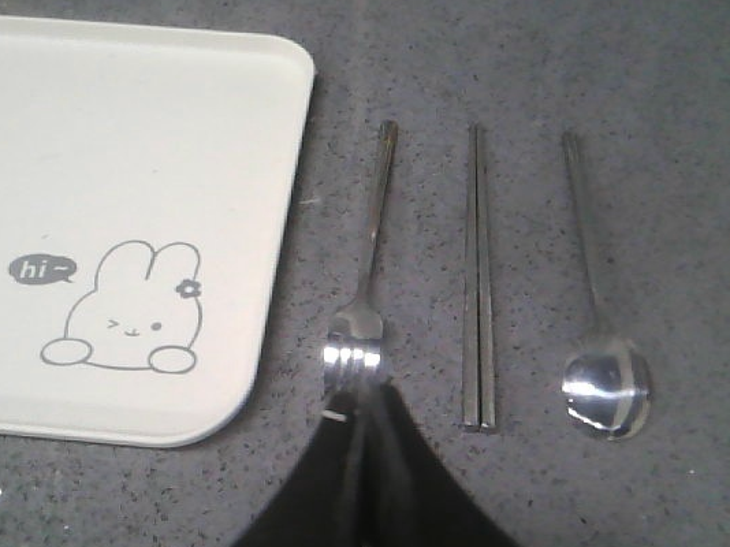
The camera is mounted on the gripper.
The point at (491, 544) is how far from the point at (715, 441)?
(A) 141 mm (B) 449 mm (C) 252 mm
C
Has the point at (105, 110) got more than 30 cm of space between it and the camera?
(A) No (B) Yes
B
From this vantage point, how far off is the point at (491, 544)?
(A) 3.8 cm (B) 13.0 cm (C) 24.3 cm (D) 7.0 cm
D
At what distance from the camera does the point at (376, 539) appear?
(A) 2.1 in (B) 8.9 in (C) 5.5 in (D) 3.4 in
D
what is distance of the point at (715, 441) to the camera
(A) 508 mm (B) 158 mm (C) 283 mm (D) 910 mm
C
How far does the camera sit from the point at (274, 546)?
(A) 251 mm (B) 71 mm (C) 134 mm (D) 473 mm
B
